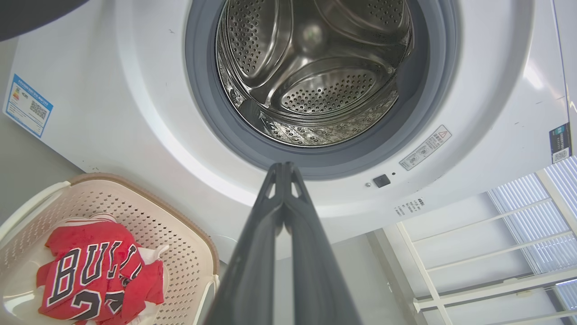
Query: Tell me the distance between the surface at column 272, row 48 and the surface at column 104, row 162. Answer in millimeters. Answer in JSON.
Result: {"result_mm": 504}
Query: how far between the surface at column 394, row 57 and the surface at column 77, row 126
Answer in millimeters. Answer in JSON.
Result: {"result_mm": 741}
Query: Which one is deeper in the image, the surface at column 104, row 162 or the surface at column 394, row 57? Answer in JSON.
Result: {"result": "surface at column 394, row 57"}
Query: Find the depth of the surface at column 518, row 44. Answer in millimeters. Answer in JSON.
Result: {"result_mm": 228}
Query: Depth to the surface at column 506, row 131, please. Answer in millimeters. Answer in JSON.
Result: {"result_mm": 281}
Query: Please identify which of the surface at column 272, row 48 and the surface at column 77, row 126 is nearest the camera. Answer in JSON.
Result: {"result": "surface at column 77, row 126"}
